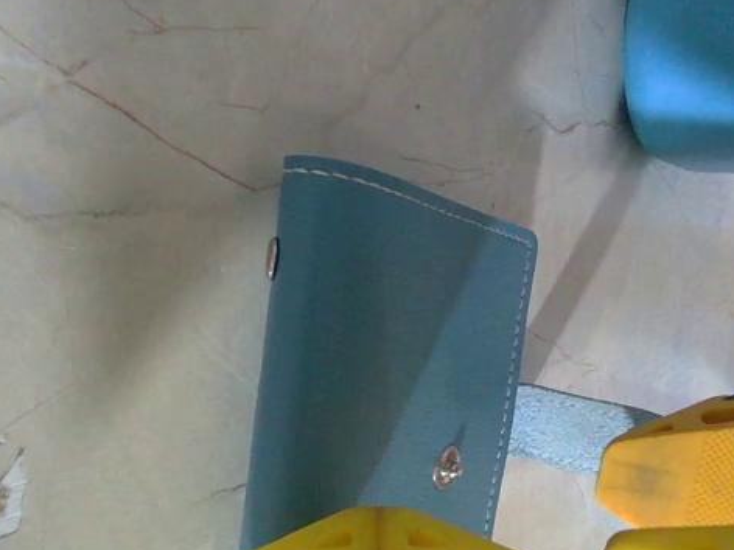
Q: how far is it the card holder at [391, 356] to the table at [72, 247]
A: ~5.1 centimeters
Q: how far is it the point at [571, 254] to the point at [409, 80]
A: ~9.1 centimeters
Q: how far is it the point at [537, 365] to the point at [632, 337]
A: ~8.1 centimeters
Q: how far is it the point at [324, 187] to the point at [62, 499]
A: ~5.5 centimeters
Q: Give me the range from the camera to the point at [409, 80].
A: Estimated at 12.0 centimeters.
Q: At what distance from the camera does the point at [324, 187] appear?
A: It's 8.8 centimeters away.
Q: depth of the card holder at [391, 356]
A: About 10.2 centimeters from the camera.
Q: Please tell me the depth of the table at [72, 247] as seen from the camera.
A: Close to 7.7 centimeters.
